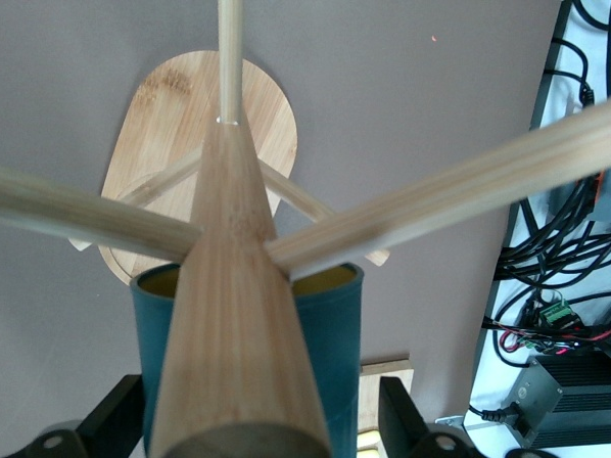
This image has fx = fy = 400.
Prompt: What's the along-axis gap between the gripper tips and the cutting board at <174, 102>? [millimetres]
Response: 136 mm

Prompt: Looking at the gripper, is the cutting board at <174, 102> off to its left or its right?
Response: left

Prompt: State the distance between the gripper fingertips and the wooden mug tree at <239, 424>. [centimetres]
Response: 12.4 cm

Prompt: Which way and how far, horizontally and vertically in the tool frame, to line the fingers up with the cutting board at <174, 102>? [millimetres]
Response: 72 mm left; 157 mm up

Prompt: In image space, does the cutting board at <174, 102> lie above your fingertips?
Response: yes

